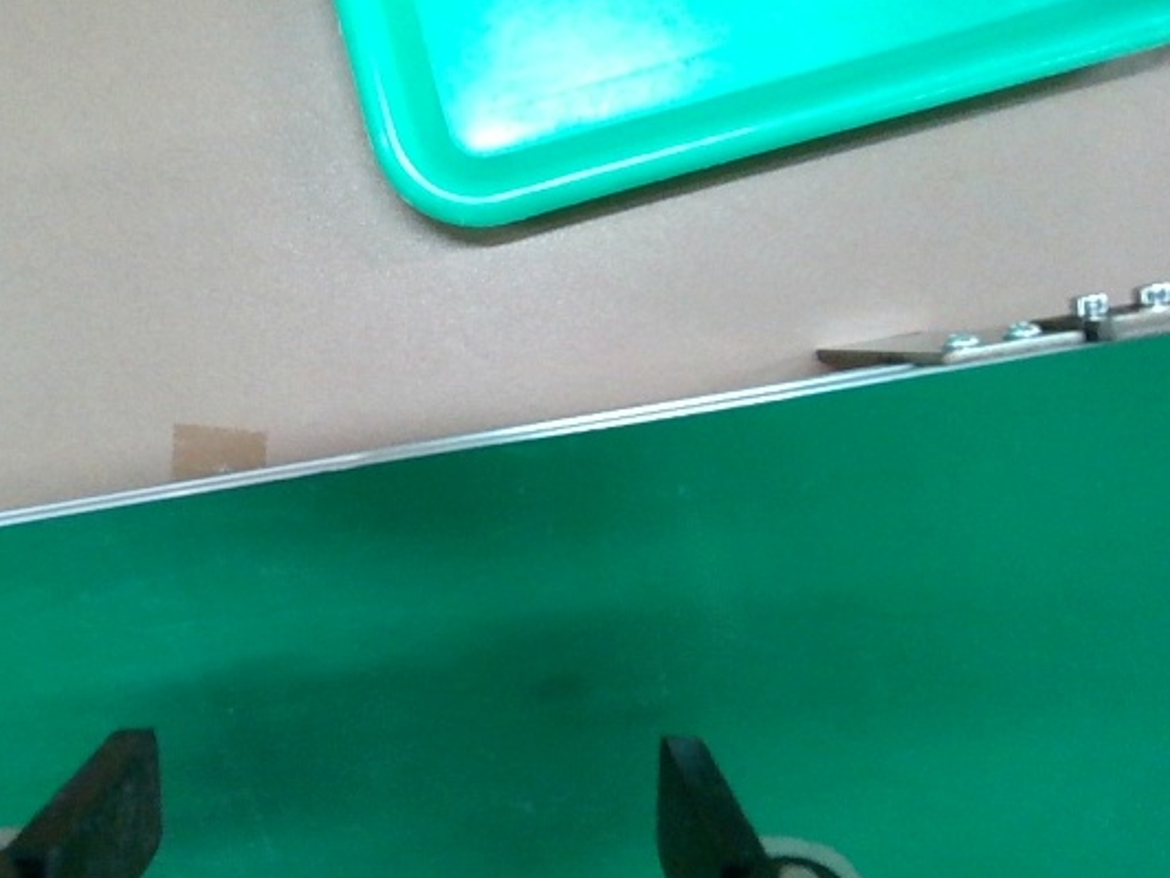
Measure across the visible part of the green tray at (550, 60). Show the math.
Actual span ≈ 18.9 cm
Edge pixels: (357, 71), (1058, 71)
Span in pixels = 1058 - 357 = 701 px
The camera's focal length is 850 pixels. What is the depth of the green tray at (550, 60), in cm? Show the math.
Depth = focal length * actual span / span in pixels = 850 * 18.9 / 701 = 22.9 cm
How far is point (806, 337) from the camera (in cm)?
26.0
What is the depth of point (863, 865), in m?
0.209
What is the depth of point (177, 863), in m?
0.211
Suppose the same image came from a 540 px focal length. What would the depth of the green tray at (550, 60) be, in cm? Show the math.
Depth = focal length * actual span / span in pixels = 540 * 18.9 / 701 = 14.6 cm
